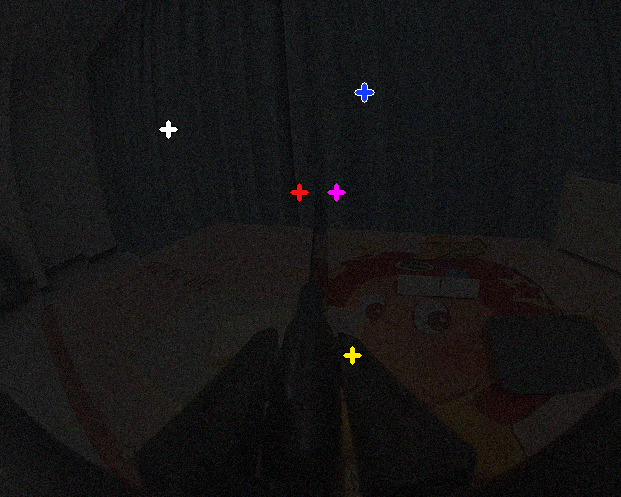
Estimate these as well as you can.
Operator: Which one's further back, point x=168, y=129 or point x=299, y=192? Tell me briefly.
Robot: Point x=168, y=129 is further.
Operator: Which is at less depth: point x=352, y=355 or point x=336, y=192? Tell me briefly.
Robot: Pretty sure it's point x=352, y=355.
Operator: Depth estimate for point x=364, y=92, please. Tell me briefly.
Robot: Estimated at 831 mm.
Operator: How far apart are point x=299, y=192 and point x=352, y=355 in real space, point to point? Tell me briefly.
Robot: Looks like 1053 mm.
